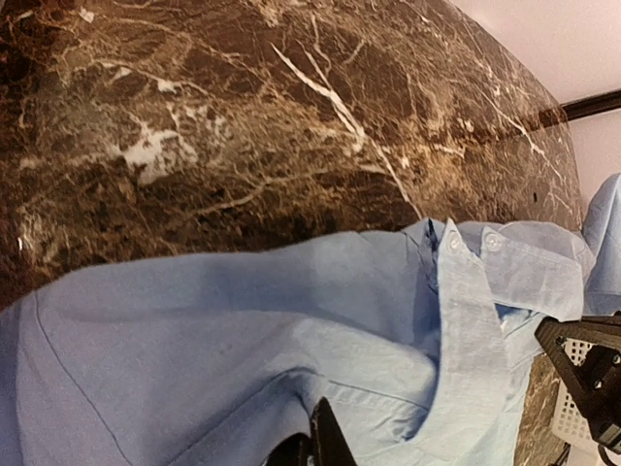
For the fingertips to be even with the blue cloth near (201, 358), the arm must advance 0.034 metres.
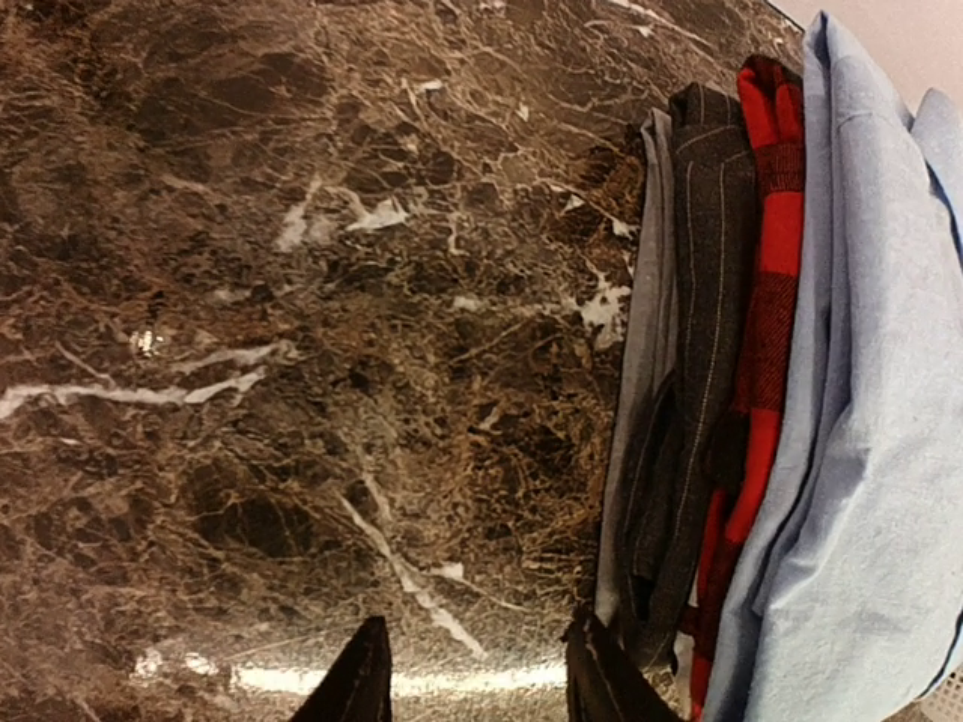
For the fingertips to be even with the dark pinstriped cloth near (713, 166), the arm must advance 0.105 metres.
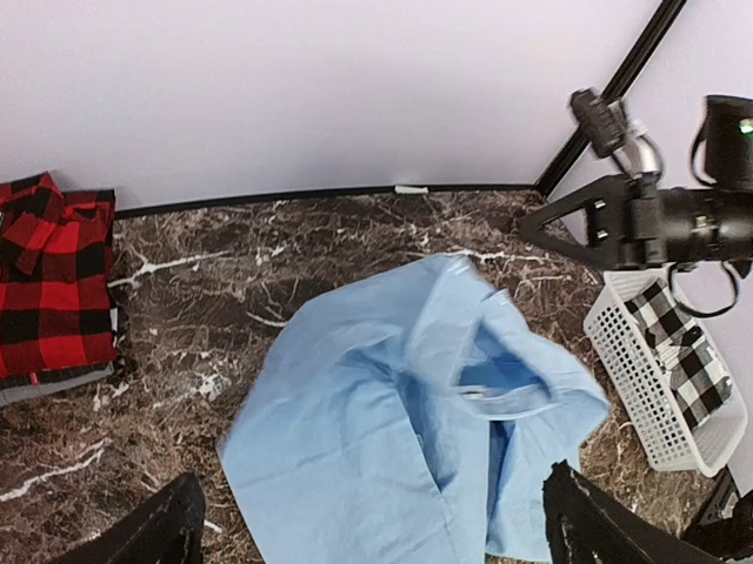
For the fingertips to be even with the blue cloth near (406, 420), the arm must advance 0.219 metres.
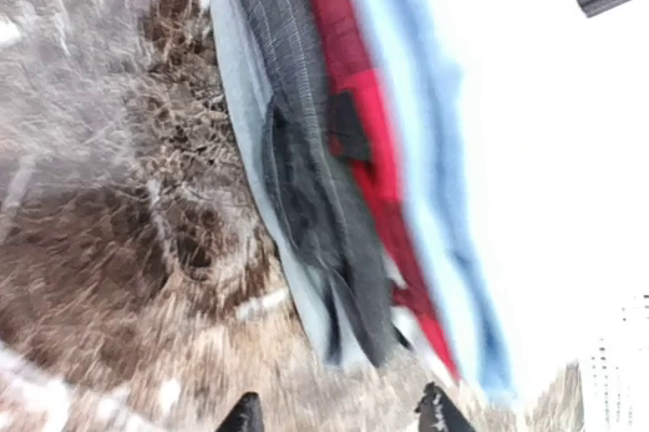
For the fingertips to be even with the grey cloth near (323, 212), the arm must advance 0.056 metres.
